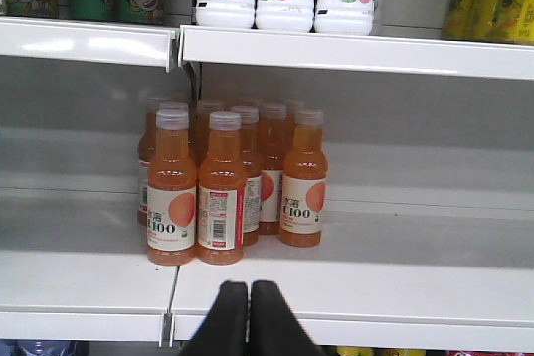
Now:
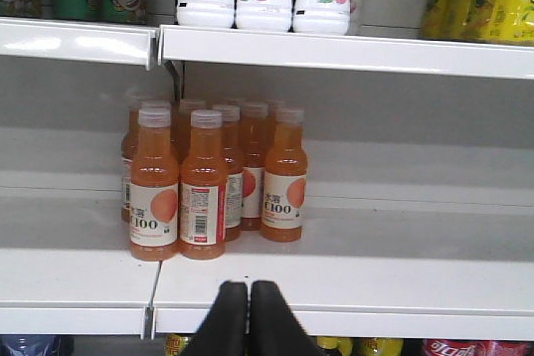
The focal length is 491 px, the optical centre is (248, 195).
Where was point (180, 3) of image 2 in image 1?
[199, 3]
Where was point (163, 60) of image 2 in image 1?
[183, 61]
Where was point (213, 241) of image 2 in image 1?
[231, 245]
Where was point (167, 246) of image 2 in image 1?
[185, 250]
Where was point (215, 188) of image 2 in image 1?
[233, 192]
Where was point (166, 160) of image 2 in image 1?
[184, 163]
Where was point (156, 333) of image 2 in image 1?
[174, 341]
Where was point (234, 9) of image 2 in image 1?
[254, 9]
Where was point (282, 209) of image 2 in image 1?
[302, 213]
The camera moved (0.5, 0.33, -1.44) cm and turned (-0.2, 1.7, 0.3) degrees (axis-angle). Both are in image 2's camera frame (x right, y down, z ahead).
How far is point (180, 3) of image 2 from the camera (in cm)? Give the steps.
In image 1: (199, 3)
Lens distortion: small
Corrected for the turn = (199, 3) rotated by (0.2, -1.7, -0.3) degrees = (183, 1)
Disparity in x = 183 - 180 = 3 px, too small to triangulate
Depth by eye: about 54.3 cm
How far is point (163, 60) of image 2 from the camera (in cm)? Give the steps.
In image 1: (183, 61)
Lens distortion: small
Corrected for the turn = (183, 61) rotated by (0.2, -1.7, -0.3) degrees = (167, 59)
Disparity in x = 167 - 163 = 4 px, too small to triangulate
Depth by eye: about 46.1 cm
